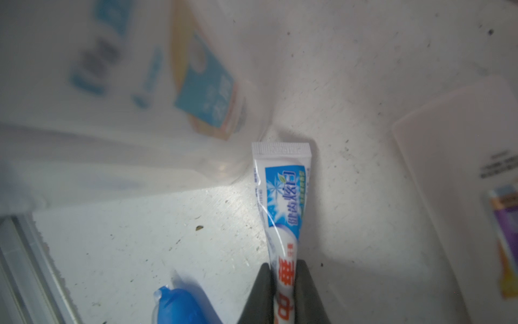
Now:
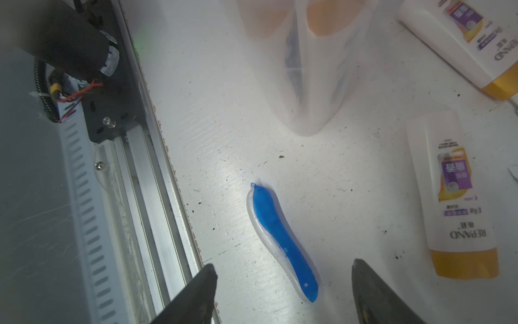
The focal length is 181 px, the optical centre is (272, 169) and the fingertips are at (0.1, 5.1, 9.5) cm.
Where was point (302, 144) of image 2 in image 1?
[227, 198]
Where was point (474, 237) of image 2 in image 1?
out of view
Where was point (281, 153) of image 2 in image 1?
[198, 222]
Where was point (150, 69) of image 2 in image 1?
out of view
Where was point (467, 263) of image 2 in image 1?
out of view
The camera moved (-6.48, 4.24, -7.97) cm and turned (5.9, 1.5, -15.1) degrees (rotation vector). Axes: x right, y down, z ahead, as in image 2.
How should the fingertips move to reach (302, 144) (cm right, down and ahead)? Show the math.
Match in image 1: (227, 198)
Lens distortion: small
With the camera's turn undone = (227, 198) rotated by (-5.9, -1.5, 15.1) degrees = (212, 204)
Parallax in x = 212 - 302 = -90 px
Pixels from centre = 212 - 272 = -60 px
Depth = (focal length · move right - pixels from centre · move ahead) / parallax = (181 · (-6.48) - (-60) · (-7.97)) / (-90) = (-1172.88 - 478.2) / (-90) = -1651.08 / (-90) = 18.3 cm
Right of the camera = (x - centre x) · depth / focal length = (302 - 272) · 18.3 / 181 = 3.0 cm
Down from the camera = (y - centre y) · depth / focal length = (144 - 169) · 18.3 / 181 = -2.5 cm
Offset = (right, down, depth) - fingertips = (3.0, -2.5, 18.3) - (0.1, 5.1, 9.5) = (2.9, -7.6, 8.8) cm
Between the fingers? no
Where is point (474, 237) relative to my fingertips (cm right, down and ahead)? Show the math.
Match in image 1: out of view, so can't triangulate
Depth ≈ 12.8 cm
Right of the camera ≈ 14.4 cm
Down from the camera ≈ 4.5 cm
Offset = (right, down, depth) - fingertips = (14.4, 4.5, 12.8) - (0.1, 5.1, 9.5) = (14.3, -0.6, 3.3) cm
Between the fingers? no
